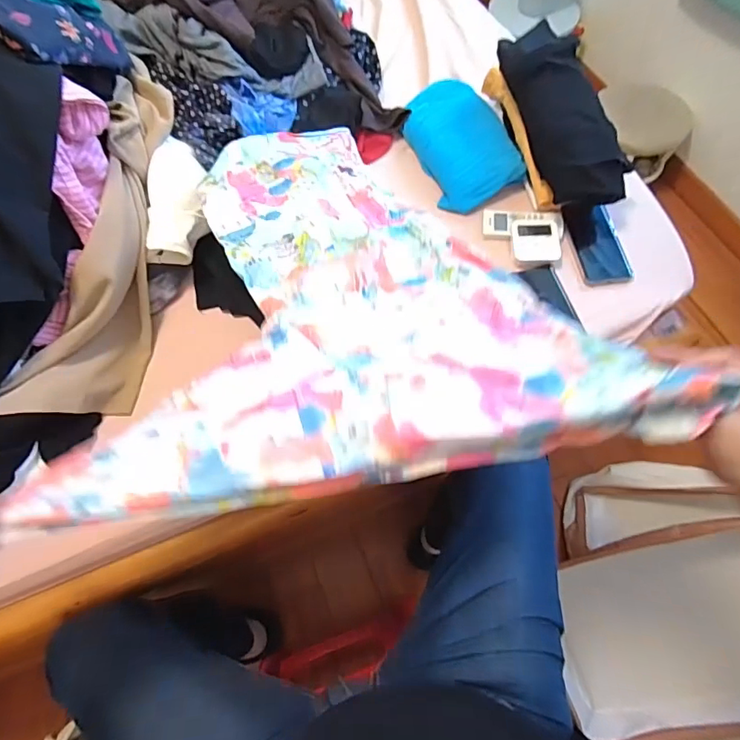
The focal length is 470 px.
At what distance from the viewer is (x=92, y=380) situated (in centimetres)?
67.8

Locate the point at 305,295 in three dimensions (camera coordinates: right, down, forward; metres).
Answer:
(-0.078, -0.089, 0.542)

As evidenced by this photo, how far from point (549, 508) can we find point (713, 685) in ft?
1.835

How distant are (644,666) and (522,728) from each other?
755 mm

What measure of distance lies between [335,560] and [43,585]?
0.608 meters

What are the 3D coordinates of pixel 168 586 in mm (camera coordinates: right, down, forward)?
(-471, 494, 1087)

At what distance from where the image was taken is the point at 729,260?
1353mm

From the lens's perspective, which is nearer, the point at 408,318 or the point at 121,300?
the point at 408,318

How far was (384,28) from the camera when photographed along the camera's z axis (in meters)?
1.025

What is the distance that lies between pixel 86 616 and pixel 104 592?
46 millimetres

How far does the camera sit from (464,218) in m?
0.851

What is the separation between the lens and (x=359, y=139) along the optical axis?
0.879 meters

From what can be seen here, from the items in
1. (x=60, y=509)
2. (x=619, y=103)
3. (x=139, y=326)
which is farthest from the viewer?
(x=619, y=103)

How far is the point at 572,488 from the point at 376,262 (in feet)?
2.696

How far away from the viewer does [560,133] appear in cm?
73.1

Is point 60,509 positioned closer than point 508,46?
Yes

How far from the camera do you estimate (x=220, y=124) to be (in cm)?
76.5

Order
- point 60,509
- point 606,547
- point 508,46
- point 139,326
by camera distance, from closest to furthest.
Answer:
point 60,509 → point 139,326 → point 508,46 → point 606,547

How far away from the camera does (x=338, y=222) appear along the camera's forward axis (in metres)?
0.679

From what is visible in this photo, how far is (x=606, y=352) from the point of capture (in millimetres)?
481

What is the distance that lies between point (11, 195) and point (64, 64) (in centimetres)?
20.8

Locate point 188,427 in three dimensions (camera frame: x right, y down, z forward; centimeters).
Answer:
(-17.4, 5.2, 44.1)

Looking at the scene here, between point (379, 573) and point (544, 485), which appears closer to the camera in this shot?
point (544, 485)
